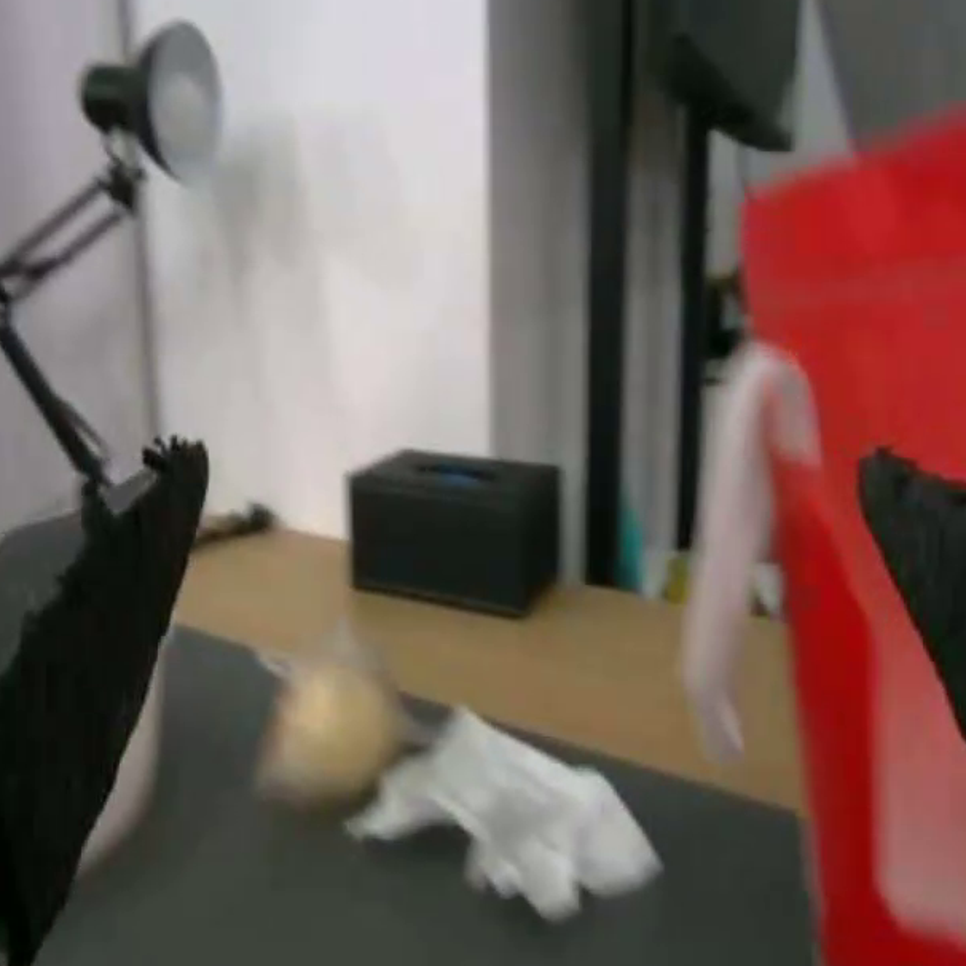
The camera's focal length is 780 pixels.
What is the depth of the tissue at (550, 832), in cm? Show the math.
True size: about 16.7 cm
Opposite edges: (396, 767), (653, 876)
Apparent size = sqrt((653 - 396)^2 + (876 - 767)^2) = 279 px
Depth = focal length * true size / apparent size = 780 * 16.7 / 279 = 46.7 cm
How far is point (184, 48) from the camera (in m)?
0.84
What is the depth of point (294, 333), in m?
1.01
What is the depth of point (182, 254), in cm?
109.4
